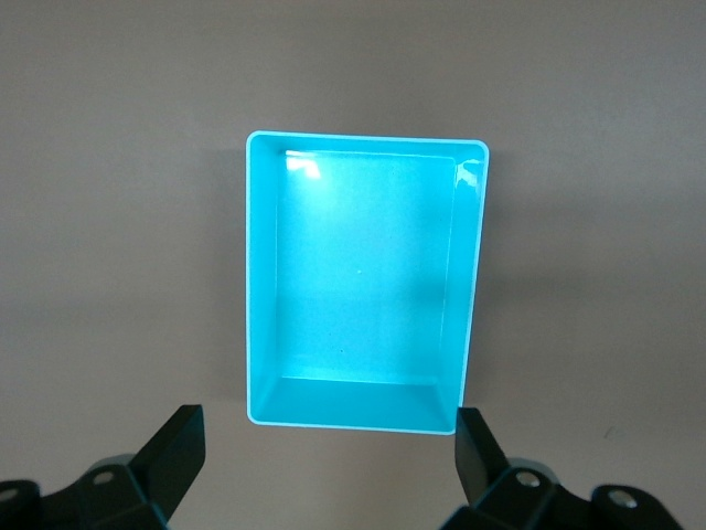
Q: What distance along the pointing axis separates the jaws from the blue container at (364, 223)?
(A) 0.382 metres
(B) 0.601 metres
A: A
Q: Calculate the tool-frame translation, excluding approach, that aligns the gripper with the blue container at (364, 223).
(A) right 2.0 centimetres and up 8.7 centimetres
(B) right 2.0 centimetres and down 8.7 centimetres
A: A
